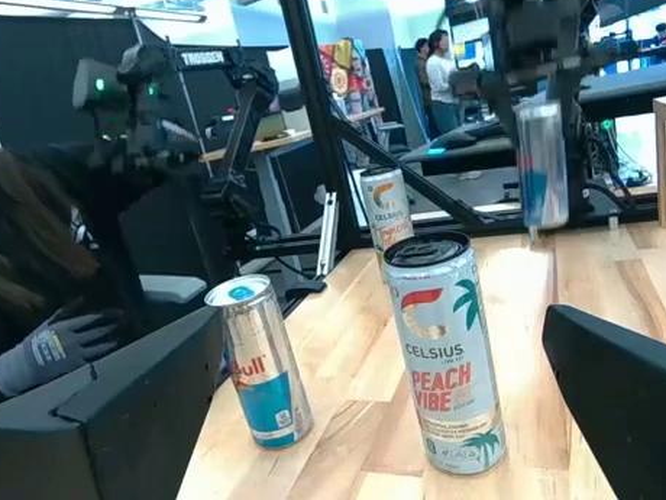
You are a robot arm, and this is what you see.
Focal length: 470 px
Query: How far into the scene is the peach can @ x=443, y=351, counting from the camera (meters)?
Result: 0.28
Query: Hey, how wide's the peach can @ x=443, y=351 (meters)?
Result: 0.06
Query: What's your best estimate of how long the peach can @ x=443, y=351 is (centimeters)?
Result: 16
